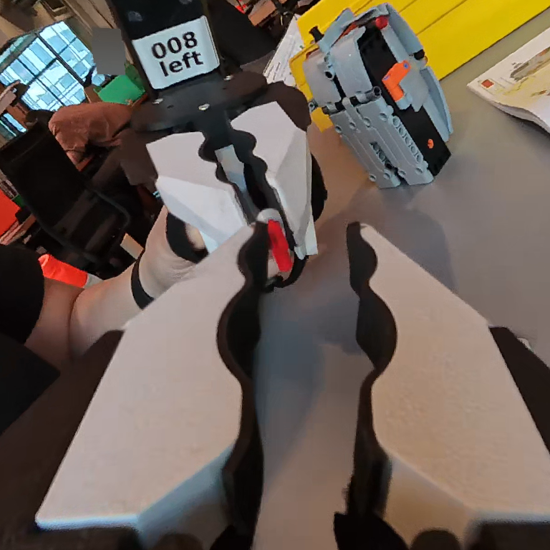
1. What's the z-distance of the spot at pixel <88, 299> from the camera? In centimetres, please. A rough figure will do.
46
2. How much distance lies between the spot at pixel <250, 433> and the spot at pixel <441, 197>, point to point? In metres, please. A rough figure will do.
0.29
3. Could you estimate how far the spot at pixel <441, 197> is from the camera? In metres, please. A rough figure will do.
0.33
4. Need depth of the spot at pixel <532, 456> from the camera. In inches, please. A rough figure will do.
3
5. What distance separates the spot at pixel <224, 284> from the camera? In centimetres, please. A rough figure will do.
11
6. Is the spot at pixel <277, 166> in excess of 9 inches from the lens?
nope
